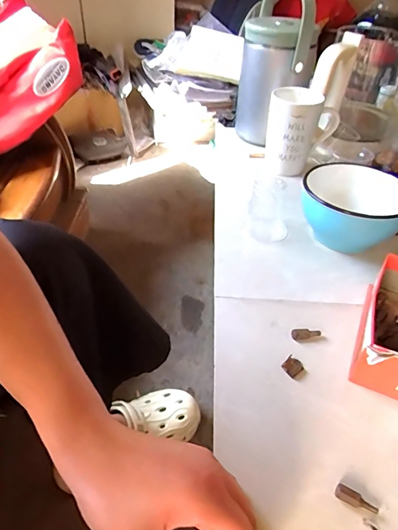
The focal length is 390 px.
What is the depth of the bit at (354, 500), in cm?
28.3
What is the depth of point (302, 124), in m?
0.62
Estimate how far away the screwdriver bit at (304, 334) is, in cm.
40.1
